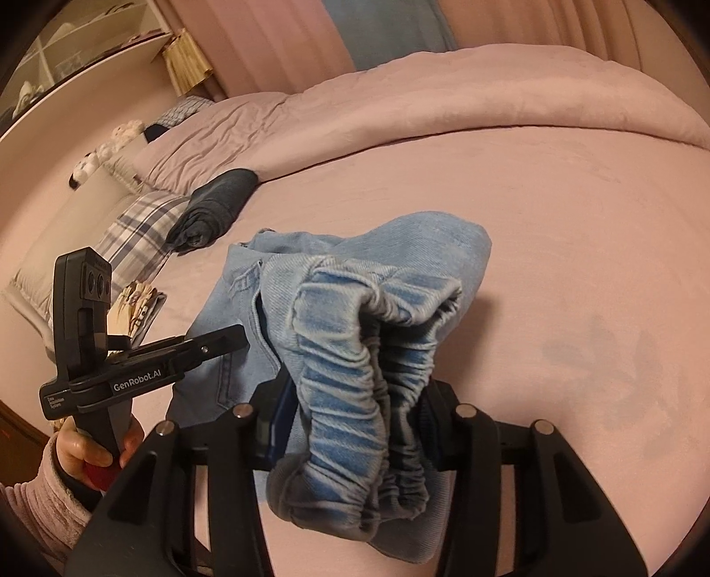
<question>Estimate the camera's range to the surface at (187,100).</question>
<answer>Approximately 106.2cm.</answer>
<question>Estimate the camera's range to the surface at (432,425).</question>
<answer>Approximately 7.6cm.</answer>
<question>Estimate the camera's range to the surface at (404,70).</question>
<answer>Approximately 67.4cm.</answer>
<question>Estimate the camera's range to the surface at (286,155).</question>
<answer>Approximately 56.1cm.</answer>
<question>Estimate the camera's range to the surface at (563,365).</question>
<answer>Approximately 14.9cm.</answer>
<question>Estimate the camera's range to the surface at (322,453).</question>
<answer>Approximately 7.5cm.</answer>
